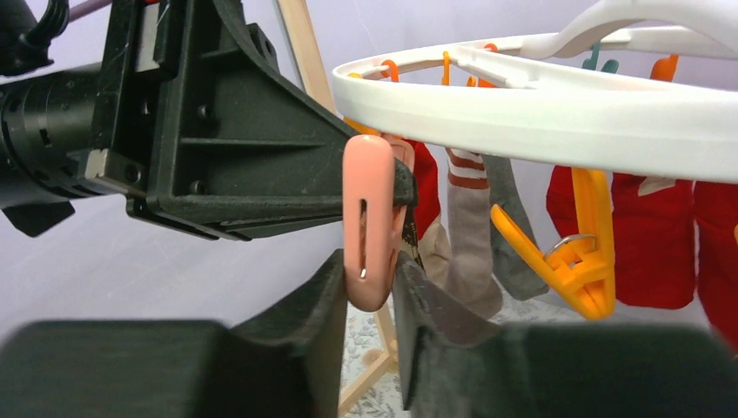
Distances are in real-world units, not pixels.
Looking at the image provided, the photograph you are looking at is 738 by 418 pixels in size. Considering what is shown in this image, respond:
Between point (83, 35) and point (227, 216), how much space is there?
577 mm

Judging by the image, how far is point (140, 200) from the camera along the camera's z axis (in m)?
0.129

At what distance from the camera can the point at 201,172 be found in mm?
135

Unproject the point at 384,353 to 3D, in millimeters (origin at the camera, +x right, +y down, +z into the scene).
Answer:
(19, 223, 599)

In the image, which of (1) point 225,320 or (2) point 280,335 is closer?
(2) point 280,335

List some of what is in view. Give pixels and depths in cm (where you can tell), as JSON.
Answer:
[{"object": "round white plastic ring hanger", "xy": [540, 113]}, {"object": "dangling salmon-pink plastic clip", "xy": [370, 226], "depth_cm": 11.2}]

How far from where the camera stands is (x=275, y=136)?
13.7 cm

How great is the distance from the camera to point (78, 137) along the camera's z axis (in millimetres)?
148

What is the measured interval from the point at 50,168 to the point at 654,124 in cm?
21.1

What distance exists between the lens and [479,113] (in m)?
0.106

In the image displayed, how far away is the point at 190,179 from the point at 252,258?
0.679 meters

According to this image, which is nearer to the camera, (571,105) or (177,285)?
(571,105)

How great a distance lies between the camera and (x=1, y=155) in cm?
15.3

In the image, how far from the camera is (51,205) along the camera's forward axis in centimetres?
18.7

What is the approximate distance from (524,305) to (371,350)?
0.275m

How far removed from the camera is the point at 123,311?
2.003 feet

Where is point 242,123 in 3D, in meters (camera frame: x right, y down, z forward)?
(-0.049, -0.034, 0.140)
